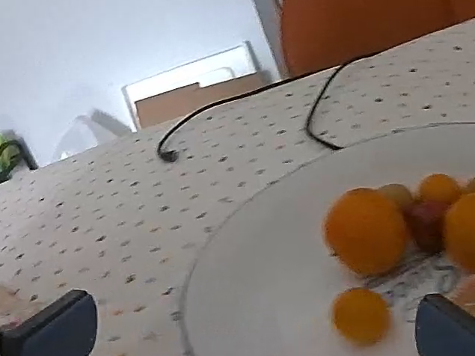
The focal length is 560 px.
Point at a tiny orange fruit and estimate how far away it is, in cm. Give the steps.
Position in the image: (359, 310)
Edges: (332, 316), (390, 316)
Size in the image = 390 - 332 = 58 px
Physical size ~ 2.6 cm
Depth = focal length * physical size / size in the image = 560 * 2.6 / 58 = 25.1 cm
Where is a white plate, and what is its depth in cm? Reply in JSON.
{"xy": [259, 293], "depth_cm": 27.4}
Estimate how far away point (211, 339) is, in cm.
23.2
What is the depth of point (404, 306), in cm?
24.7
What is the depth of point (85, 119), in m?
1.810
